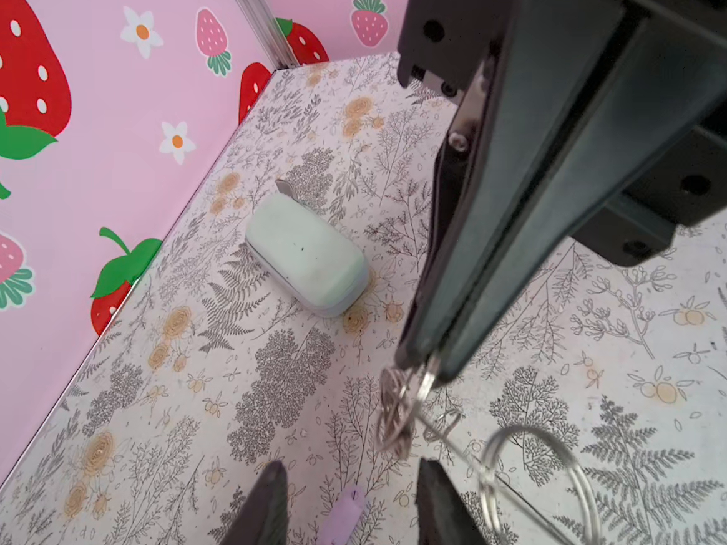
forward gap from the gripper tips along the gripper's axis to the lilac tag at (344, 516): 14cm
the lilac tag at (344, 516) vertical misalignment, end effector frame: down: 23cm
